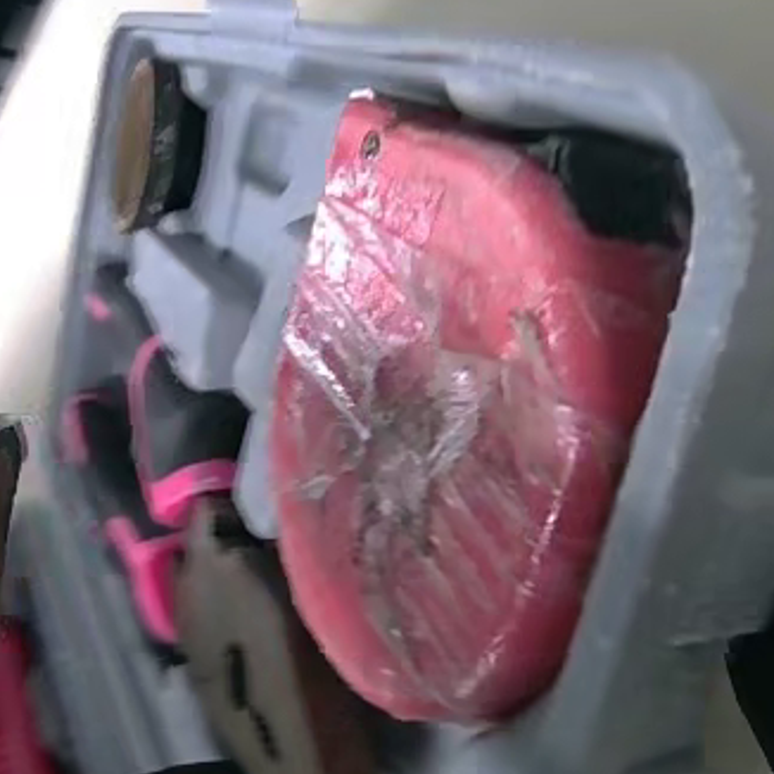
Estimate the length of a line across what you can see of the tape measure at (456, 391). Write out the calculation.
Real span ≈ 5.5 cm
Opposite edges: (371, 701), (524, 147)
Span in pixels = √((524 - 371)² + (701 - 147)²) = 575 px
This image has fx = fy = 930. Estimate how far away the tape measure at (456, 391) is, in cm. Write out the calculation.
Distance from the camera = focal length · real span / span in pixels = 930 · 5.5 / 575 = 8.9 cm
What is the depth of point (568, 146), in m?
0.082
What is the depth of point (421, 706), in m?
0.085
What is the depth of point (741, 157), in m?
0.061
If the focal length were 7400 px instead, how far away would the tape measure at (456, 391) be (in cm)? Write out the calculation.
Distance from the camera = focal length · real span / span in pixels = 7400 · 5.5 / 575 = 70.8 cm
